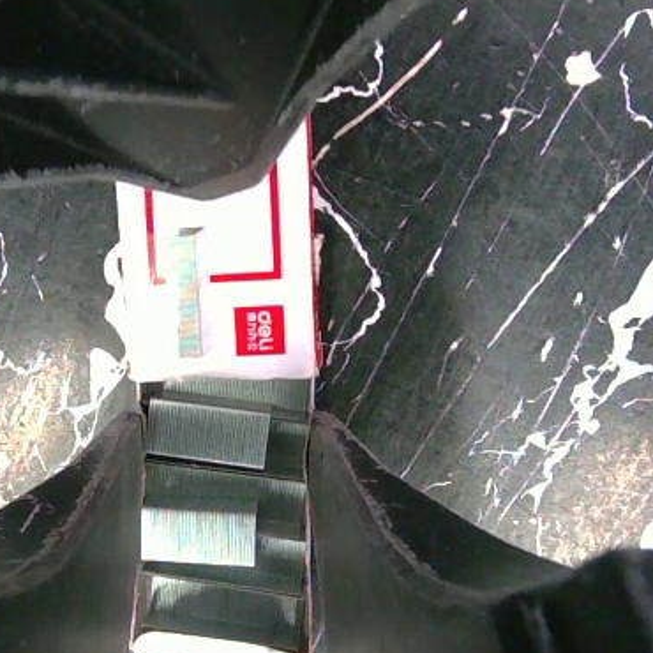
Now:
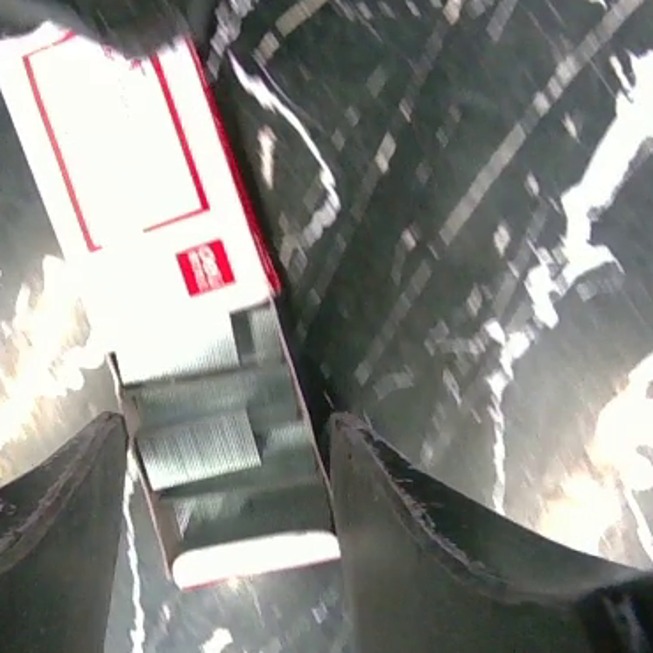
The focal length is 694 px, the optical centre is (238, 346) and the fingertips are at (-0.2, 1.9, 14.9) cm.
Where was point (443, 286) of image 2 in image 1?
[484, 390]
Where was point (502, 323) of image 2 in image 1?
[541, 428]
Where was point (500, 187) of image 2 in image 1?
[544, 298]
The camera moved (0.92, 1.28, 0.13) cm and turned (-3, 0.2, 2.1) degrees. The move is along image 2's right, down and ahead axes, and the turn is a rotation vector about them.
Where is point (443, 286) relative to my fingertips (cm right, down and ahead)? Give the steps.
Match in image 1: (484, 390)
Lens distortion: small
With the camera's turn undone = (484, 390) rotated by (3, -0.2, -2.1) degrees = (482, 345)
Disparity in y = 345 - 286 = 59 px
Pixels from centre = 345 - 346 = -1 px
Depth = (focal length * move down - pixels from centre * move ahead) / disparity = (694 * 1.28 - (-1) * 0.13) / 59 = (888.32 - (-0.13)) / 59 = 888.45 / 59 = 15.1 cm
Right of the camera = (x - centre x) * depth / focal length = (443 - 238) * 15.1 / 694 = 4.5 cm
Down from the camera = (y - centre y) * depth / focal length = (286 - 346) * 15.1 / 694 = -1.3 cm
Offset = (right, down, depth) - fingertips = (4.5, -1.3, 15.1) - (-0.2, 1.9, 14.9) = (4.7, -3.2, 0.2) cm
Between the fingers? no
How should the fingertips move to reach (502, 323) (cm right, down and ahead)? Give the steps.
Match in image 1: (541, 428)
Lens distortion: small
With the camera's turn undone = (541, 428) rotated by (3, -0.2, -2.1) degrees = (539, 380)
Disparity in y = 380 - 323 = 57 px
Pixels from centre = 380 - 346 = 34 px
Depth = (focal length * move down - pixels from centre * move ahead) / disparity = (694 * 1.28 - 34 * 0.13) / 57 = (888.32 - 4.42) / 57 = 883.9 / 57 = 15.5 cm
Right of the camera = (x - centre x) * depth / focal length = (502 - 238) * 15.5 / 694 = 5.9 cm
Down from the camera = (y - centre y) * depth / focal length = (323 - 346) * 15.5 / 694 = -0.5 cm
Offset = (right, down, depth) - fingertips = (5.9, -0.5, 15.5) - (-0.2, 1.9, 14.9) = (6.1, -2.4, 0.6) cm
Between the fingers? no
